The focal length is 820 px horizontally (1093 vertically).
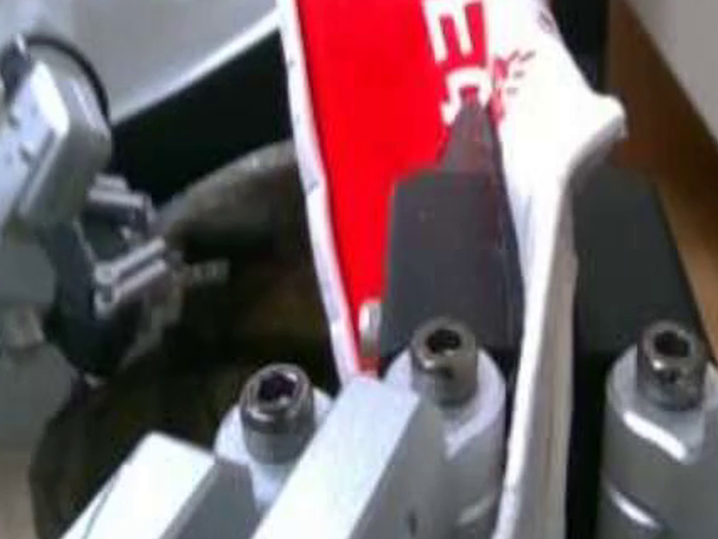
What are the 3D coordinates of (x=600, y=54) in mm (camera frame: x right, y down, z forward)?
(251, -167, 817)

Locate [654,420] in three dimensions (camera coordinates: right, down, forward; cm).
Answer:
(3.3, 1.3, 9.0)

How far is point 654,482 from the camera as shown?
0.091 metres

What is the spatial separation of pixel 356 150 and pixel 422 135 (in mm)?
16

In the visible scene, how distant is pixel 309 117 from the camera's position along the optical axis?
0.175 meters

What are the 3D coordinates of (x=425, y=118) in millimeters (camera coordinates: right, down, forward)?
(13, -23, 161)

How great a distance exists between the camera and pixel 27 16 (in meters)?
0.637

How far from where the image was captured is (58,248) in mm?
443

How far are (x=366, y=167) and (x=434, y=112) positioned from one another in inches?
0.69

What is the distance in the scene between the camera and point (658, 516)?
3.64 inches

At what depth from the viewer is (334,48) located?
0.566 feet

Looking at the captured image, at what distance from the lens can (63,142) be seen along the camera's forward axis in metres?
0.409

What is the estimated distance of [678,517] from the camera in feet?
0.295

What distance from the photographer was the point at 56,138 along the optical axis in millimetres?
408
